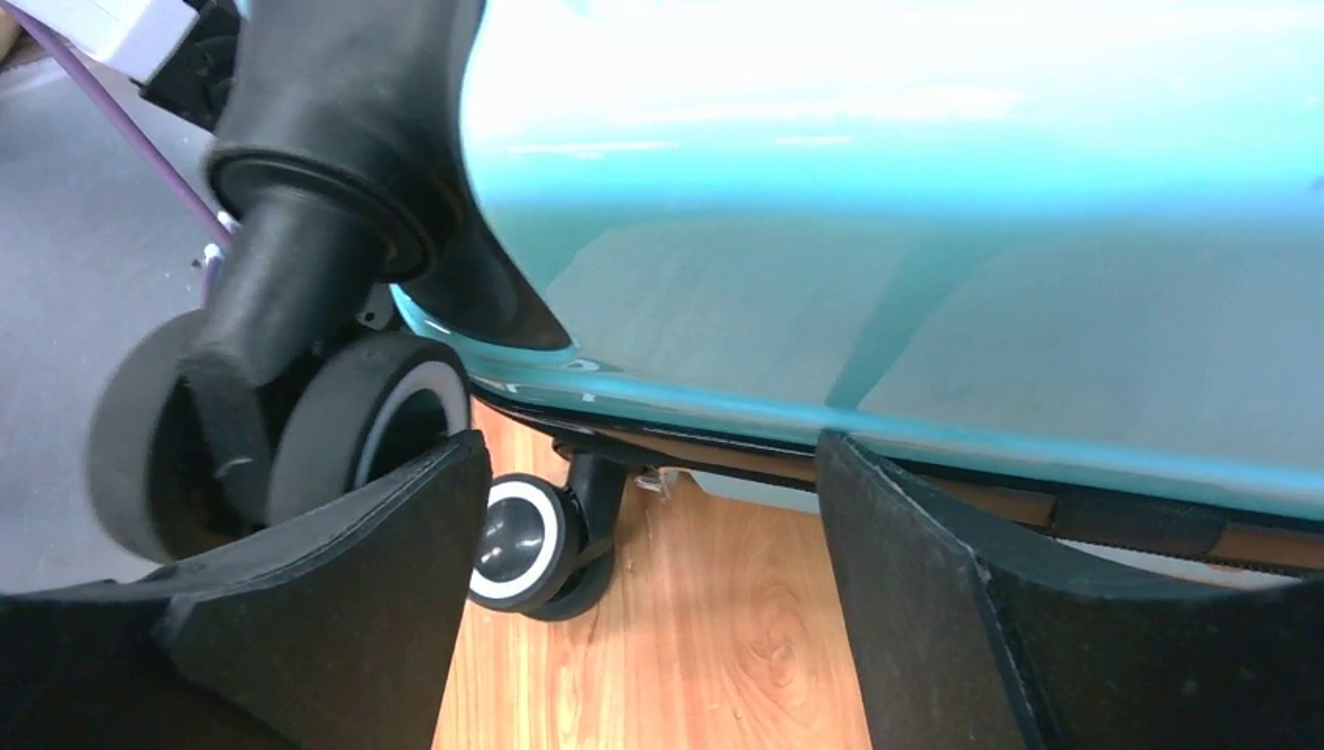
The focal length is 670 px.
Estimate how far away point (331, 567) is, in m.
0.079
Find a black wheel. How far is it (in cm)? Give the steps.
Position in the image: (383, 402)
Endpoints: (277, 454), (460, 362)
Size in the image = √((460 − 277)² + (454 − 362)²) = 205 px
Physical size ≈ 3.6 cm
Distance from the camera = focal length × physical size / size in the image = 670 × 3.6 / 205 = 11.8 cm
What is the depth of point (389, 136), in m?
0.111
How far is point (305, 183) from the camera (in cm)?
11.3
